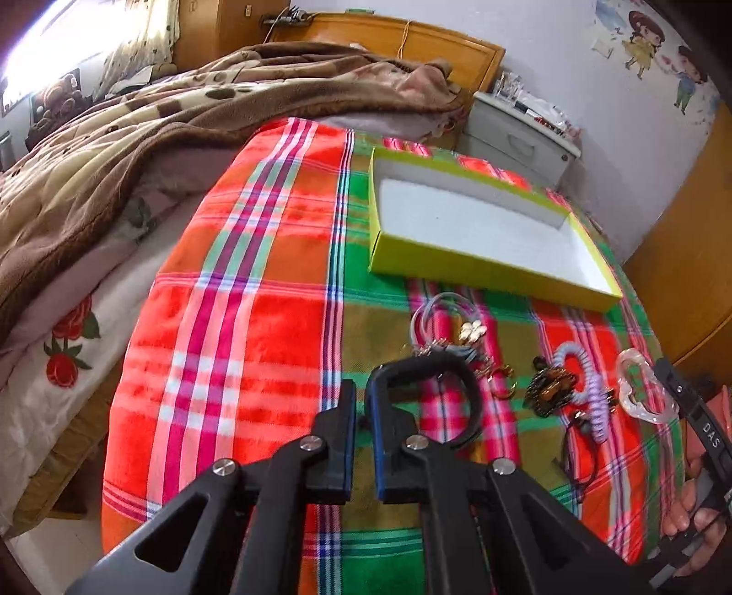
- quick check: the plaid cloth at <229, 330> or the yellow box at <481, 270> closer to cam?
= plaid cloth
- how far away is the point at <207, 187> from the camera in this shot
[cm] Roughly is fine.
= 35
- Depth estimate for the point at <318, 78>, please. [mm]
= 668
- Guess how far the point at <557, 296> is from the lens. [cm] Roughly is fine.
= 21
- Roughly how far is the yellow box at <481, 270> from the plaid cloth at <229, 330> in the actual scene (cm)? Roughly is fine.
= 16
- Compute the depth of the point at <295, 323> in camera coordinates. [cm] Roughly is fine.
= 15
